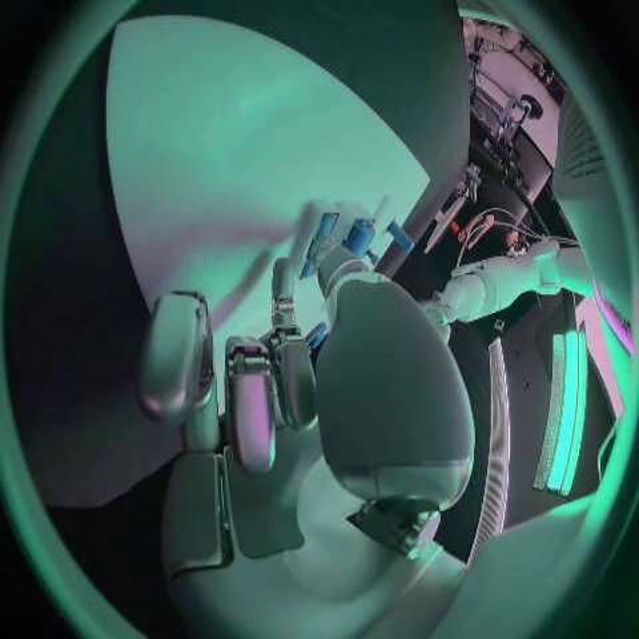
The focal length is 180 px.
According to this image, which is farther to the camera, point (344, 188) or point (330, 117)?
point (344, 188)

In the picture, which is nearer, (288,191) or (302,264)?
(288,191)

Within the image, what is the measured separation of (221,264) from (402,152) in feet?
0.62

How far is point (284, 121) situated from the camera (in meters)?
0.07

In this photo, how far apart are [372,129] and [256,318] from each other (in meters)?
0.16

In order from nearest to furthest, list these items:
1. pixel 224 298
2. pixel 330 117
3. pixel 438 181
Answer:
pixel 330 117 < pixel 224 298 < pixel 438 181

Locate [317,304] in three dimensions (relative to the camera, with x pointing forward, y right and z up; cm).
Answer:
(27.1, 0.3, 1.7)

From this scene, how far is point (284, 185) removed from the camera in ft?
0.31

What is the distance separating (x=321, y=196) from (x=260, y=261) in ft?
0.19

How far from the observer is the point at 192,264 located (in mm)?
82

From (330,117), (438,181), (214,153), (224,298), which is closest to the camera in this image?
(214,153)

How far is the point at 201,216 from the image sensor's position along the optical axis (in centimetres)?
7.0

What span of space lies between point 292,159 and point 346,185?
62 millimetres

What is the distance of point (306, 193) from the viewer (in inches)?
4.31

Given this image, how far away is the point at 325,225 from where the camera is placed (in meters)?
0.13

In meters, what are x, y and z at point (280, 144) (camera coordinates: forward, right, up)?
(0.073, -0.018, 0.070)

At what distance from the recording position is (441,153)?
0.692 feet

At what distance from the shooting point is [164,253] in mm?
66

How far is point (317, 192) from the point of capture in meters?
0.12

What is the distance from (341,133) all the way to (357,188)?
5.5cm

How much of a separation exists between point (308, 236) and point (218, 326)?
0.305ft

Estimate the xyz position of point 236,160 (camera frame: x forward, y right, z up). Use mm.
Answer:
(65, -36, 57)

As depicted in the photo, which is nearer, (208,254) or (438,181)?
(208,254)
